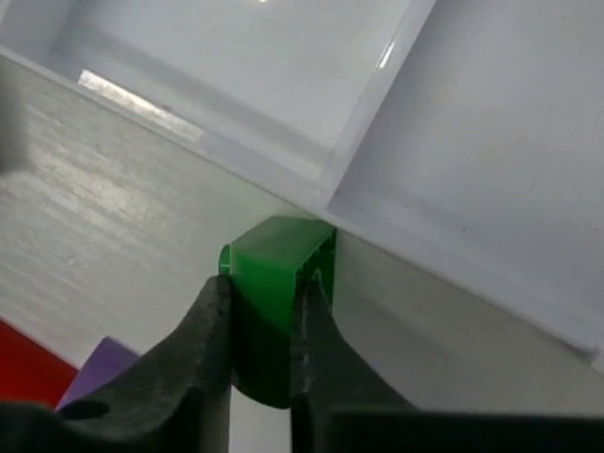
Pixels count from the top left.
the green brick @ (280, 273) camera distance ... 5.2 inches
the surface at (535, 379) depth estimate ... 7.3 inches
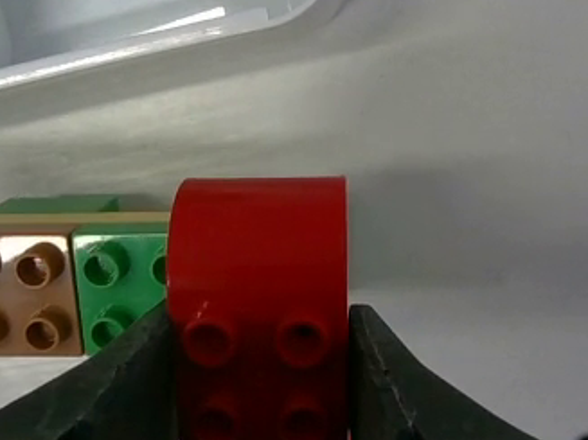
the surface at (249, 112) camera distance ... 7.9 inches
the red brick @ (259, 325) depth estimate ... 5.0 inches
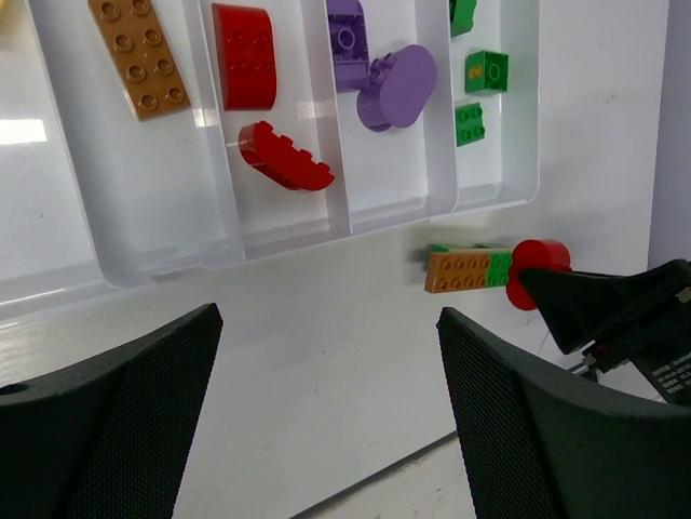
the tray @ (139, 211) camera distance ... 10.2 inches
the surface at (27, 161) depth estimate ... 8.9 inches
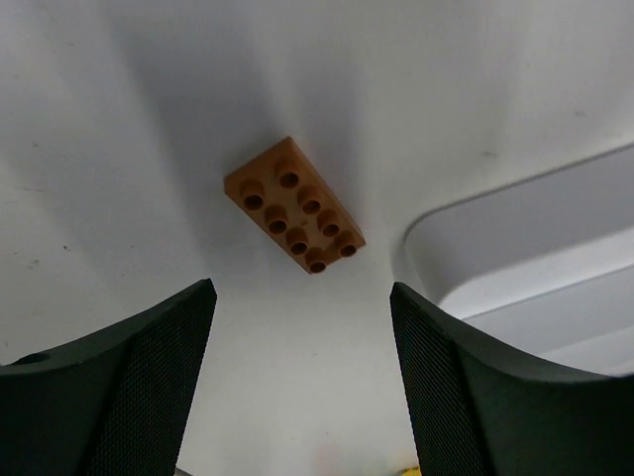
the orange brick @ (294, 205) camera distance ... 6.1 inches
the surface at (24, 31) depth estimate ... 4.1 inches
